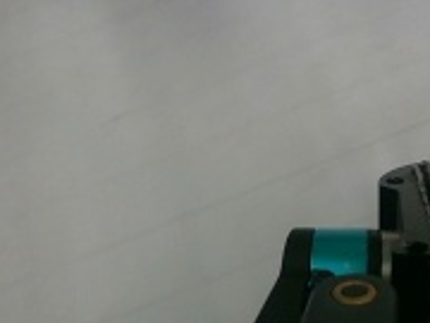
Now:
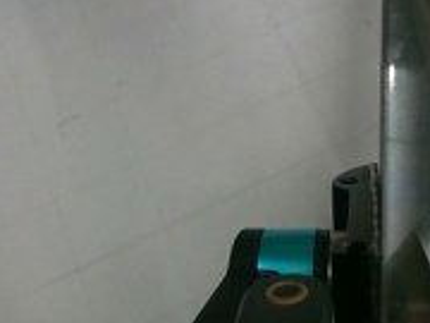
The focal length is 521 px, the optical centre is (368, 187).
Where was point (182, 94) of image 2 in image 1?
[229, 104]
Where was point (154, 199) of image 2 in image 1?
[195, 192]
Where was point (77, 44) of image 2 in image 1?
[147, 58]
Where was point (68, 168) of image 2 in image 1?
[127, 161]
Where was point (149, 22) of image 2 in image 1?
[208, 43]
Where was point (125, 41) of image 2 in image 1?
[186, 58]
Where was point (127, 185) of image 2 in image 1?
[174, 178]
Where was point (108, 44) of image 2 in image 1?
[172, 60]
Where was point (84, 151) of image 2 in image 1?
[142, 148]
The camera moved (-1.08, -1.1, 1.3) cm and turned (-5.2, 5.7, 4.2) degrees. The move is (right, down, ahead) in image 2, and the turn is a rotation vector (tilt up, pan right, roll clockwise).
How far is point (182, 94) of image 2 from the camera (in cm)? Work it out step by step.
In image 1: (229, 104)
Lens distortion: small
Without the rotation = (229, 104) rotated by (5.2, -5.7, -4.2) degrees = (161, 64)
Shift in y = 64 − 94 = -30 px
Pixels from centre = 64 − 187 = -123 px
Depth = (focal length × move down − pixels from centre × move ahead) ÷ shift = (521 × (-1.1) − (-123) × 1.3) ÷ (-30) = (-573.1 − (-159.9)) ÷ (-30) = -413.2 ÷ (-30) = 13.8 cm
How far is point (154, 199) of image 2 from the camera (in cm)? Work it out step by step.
In image 1: (195, 192)
Lens distortion: small
Without the rotation = (195, 192) rotated by (5.2, -5.7, -4.2) degrees = (134, 159)
Shift in y = 159 − 199 = -40 px
Pixels from centre = 159 − 187 = -28 px
Depth = (focal length × move down − pixels from centre × move ahead) ÷ shift = (521 × (-1.1) − (-28) × 1.3) ÷ (-40) = (-573.1 − (-36.4)) ÷ (-40) = -536.7 ÷ (-40) = 13.4 cm
